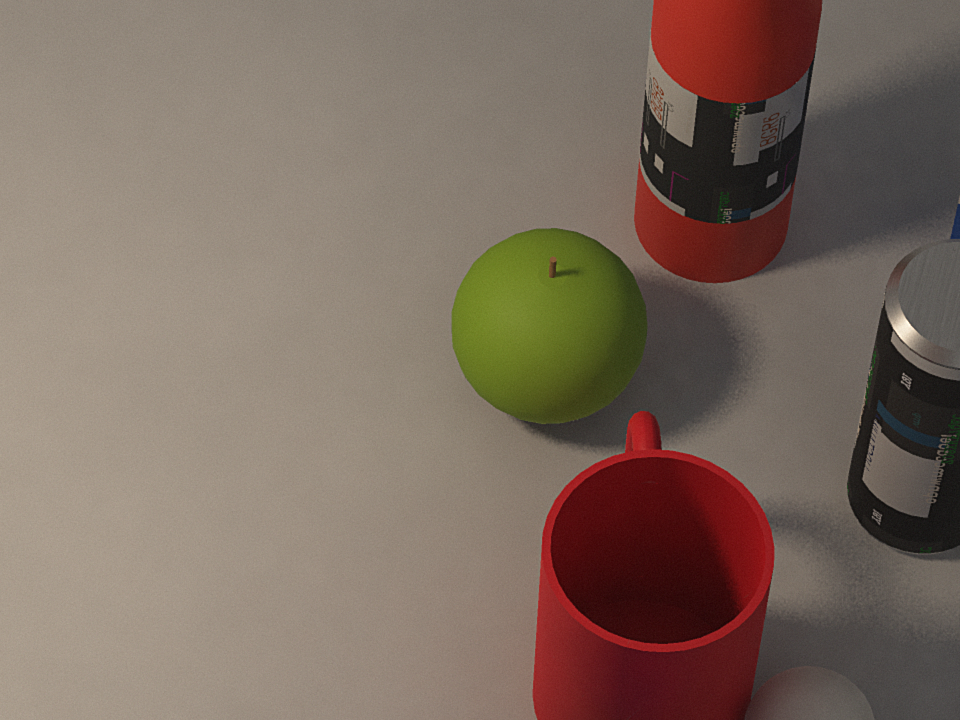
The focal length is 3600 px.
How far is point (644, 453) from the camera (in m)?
1.218
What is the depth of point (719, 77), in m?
1.274
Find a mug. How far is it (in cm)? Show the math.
Position in the image: (651, 583)
Edges: (541, 562), (771, 576)
Apparent size = √((771 - 541)² + (576 - 562)²) = 230 px
Physical size ≈ 7.6 cm
Distance = focal length · physical size / apparent size = 3600 · 7.6 / 230 = 119.0 cm
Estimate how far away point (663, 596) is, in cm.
129.7
